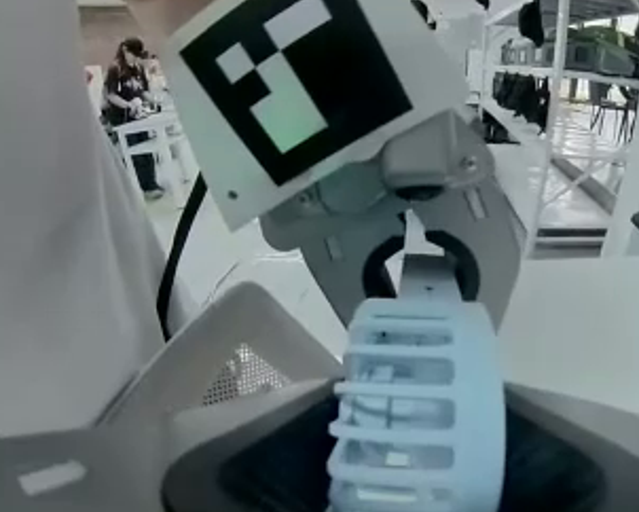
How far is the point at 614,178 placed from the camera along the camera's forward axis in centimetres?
160.2

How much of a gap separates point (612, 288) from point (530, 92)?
1.486 meters

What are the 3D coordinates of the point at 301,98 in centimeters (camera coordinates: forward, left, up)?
(8.8, 0.7, 4.5)

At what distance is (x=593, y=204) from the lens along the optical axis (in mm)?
1568

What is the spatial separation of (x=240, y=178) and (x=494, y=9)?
3395 millimetres

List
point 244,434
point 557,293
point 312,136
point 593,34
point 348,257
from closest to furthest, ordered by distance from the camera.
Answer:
point 244,434
point 312,136
point 348,257
point 557,293
point 593,34

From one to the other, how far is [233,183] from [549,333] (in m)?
0.350

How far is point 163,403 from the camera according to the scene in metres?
0.194

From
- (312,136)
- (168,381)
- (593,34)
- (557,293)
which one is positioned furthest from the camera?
(593,34)

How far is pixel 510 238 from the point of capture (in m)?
0.120

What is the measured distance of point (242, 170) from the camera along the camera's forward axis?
104 mm

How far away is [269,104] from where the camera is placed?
0.090m

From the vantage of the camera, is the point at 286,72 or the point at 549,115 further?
the point at 549,115

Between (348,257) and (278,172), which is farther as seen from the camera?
(348,257)

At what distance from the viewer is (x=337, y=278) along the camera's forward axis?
0.495ft

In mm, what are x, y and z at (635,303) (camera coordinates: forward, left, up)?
(273, -389, -74)

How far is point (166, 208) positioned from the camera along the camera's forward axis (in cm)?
285.5

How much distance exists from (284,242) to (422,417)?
0.096 m

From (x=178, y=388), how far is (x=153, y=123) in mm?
2839

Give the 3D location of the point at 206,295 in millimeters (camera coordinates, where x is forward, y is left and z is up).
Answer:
(1762, 608, -210)

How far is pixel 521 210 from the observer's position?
1742 mm

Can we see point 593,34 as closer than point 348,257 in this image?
No

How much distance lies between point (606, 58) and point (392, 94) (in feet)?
5.520
